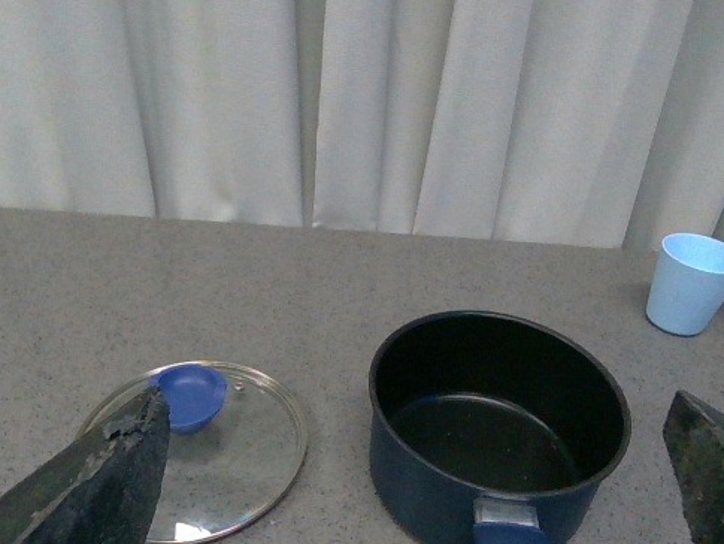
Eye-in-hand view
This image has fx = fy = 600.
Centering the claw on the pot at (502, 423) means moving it 104 mm right and 250 mm down.
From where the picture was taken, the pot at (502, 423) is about 467 mm away.
